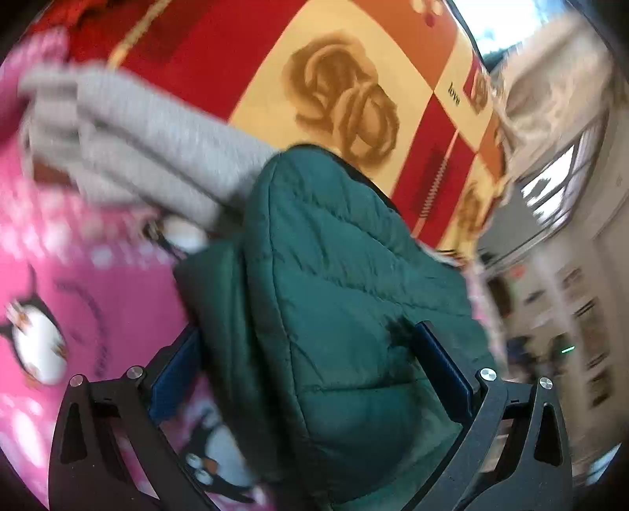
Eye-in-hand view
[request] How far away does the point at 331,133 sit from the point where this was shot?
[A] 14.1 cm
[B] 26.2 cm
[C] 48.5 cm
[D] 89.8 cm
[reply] [B] 26.2 cm
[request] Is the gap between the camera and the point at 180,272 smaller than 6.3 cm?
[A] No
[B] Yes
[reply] [A] No
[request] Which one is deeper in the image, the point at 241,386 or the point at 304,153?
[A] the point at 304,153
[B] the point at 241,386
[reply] [A] the point at 304,153
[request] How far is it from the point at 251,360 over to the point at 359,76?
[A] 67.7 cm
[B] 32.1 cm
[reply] [B] 32.1 cm
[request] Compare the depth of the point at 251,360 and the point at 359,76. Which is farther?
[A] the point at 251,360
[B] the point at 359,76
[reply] [B] the point at 359,76
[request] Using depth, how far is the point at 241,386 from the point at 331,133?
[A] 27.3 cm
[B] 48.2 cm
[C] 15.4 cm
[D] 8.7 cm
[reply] [A] 27.3 cm
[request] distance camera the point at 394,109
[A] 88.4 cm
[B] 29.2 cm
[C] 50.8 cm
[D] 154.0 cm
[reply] [B] 29.2 cm
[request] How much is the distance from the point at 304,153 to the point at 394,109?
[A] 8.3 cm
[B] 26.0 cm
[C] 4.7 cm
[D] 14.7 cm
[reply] [B] 26.0 cm
